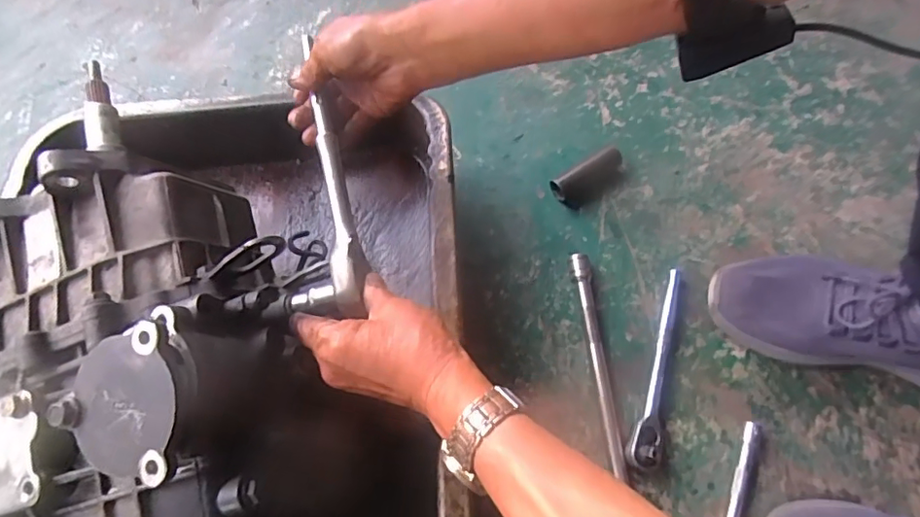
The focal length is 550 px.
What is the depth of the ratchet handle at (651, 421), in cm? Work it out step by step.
Edges: (670, 270), (645, 471)
True size ≈ 19.2 cm
Size in pixels = √((670 - 645)² + (471 - 270)²) = 203 px
Depth = focal length × true size / size in pixels = 550 × 19.2 / 203 = 52.0 cm
